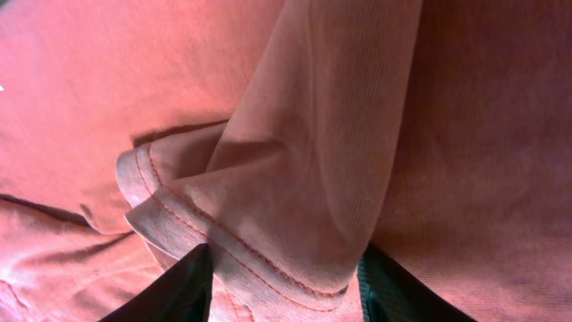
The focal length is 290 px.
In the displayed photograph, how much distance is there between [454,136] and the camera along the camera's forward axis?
0.088 meters

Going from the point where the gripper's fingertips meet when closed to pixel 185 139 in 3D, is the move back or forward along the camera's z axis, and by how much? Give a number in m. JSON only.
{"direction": "forward", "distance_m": 0.033}

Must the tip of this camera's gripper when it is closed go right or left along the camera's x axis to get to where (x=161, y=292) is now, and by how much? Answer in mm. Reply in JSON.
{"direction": "left", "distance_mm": 26}

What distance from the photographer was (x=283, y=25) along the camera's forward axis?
0.313 feet

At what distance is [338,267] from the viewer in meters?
0.087

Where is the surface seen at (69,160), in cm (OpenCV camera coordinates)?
(-12.7, 0.0, 17.0)

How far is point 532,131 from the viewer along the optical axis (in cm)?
8.0

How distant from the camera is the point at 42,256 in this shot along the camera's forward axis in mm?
198

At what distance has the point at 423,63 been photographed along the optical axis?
86 mm

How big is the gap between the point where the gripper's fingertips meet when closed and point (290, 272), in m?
0.006

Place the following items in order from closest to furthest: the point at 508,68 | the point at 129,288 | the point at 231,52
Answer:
the point at 508,68 < the point at 231,52 < the point at 129,288

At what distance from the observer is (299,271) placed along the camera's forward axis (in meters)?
0.089

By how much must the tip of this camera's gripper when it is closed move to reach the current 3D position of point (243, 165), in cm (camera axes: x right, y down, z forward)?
(-1.4, -3.3, 0.8)

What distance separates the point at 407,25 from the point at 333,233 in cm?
6.3

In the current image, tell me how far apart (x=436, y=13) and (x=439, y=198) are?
55 mm

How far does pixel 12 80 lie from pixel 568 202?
0.255 m

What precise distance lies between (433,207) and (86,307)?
0.761 ft

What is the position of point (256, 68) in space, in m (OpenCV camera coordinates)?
(-0.010, -0.033, 0.106)

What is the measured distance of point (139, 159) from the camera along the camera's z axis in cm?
13.3

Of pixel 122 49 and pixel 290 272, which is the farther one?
pixel 122 49

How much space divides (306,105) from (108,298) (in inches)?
7.49

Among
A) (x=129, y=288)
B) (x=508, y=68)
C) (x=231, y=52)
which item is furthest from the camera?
(x=129, y=288)

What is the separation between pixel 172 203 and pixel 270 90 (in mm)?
52

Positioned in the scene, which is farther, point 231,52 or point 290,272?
point 231,52

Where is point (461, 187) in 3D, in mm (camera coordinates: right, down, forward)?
(56, 9, 91)

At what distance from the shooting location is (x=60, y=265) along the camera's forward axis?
192 mm
